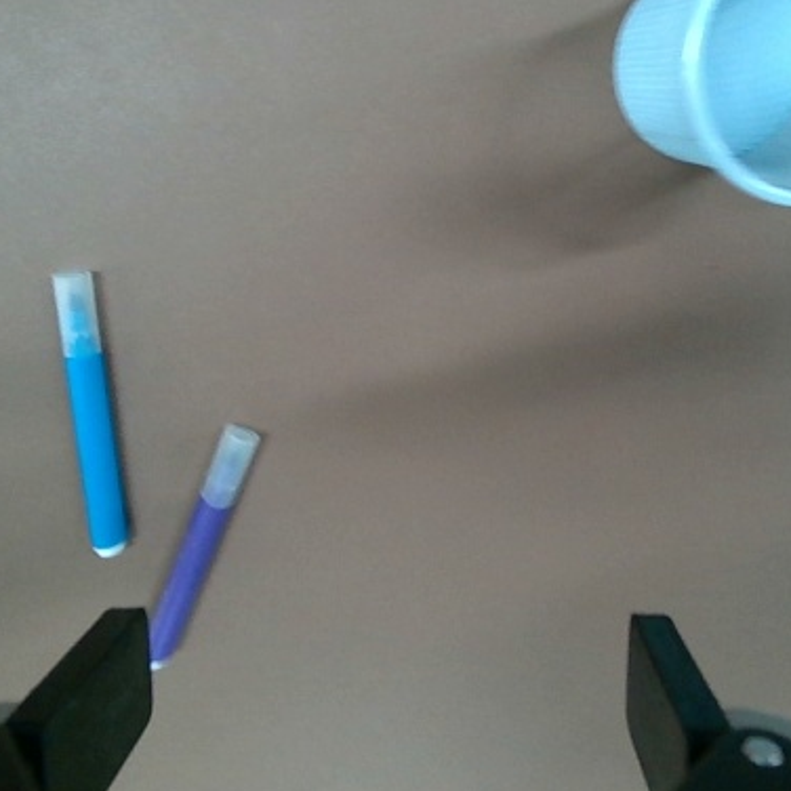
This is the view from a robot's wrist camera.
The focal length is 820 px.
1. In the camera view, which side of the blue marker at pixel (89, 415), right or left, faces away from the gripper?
left
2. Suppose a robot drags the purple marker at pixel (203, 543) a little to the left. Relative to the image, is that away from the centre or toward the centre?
away from the centre
